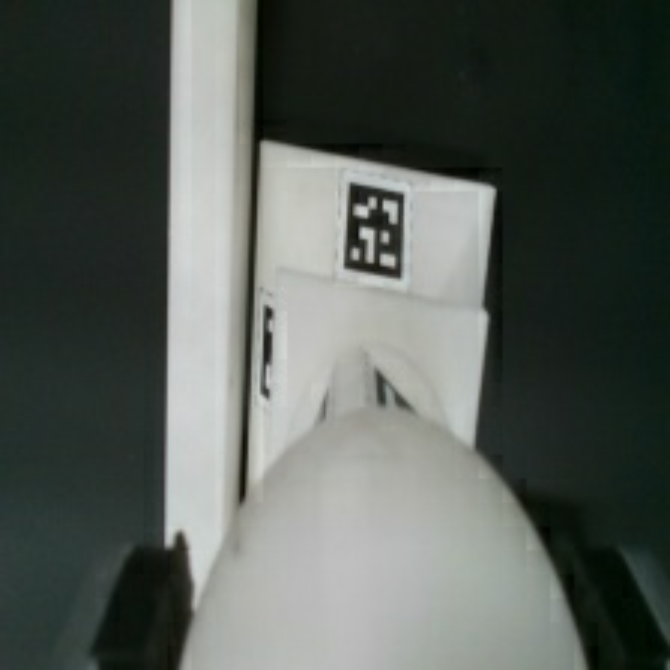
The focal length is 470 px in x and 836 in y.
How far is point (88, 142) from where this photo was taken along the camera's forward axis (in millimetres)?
180

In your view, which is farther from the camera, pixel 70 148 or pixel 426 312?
pixel 70 148

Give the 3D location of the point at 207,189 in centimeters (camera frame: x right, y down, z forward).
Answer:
(-4.2, -2.5, 15.2)

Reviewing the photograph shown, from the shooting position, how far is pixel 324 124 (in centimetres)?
17.7

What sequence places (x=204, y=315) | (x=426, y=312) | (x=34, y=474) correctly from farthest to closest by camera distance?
(x=34, y=474) → (x=204, y=315) → (x=426, y=312)

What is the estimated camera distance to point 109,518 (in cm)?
20.2

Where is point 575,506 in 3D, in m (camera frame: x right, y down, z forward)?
(0.098, 0.041, 0.196)

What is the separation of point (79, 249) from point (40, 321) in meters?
0.025

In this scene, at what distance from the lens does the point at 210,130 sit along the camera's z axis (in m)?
0.149

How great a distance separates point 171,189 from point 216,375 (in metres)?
0.037

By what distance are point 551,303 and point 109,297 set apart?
6.87 inches

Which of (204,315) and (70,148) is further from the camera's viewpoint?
(70,148)

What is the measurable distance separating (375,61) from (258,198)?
2.03 inches

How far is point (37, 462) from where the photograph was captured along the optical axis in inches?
7.85

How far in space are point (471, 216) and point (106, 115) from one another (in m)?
0.138

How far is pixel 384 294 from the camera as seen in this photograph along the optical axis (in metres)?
0.122

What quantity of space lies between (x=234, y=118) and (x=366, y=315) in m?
0.060

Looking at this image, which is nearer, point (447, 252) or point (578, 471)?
point (447, 252)

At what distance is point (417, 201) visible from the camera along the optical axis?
0.170 metres

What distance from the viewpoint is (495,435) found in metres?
0.193

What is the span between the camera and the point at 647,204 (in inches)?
7.04

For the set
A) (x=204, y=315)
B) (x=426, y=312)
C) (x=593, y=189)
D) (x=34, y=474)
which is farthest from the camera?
(x=34, y=474)

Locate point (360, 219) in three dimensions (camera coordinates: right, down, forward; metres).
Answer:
(0.007, -0.022, 0.166)
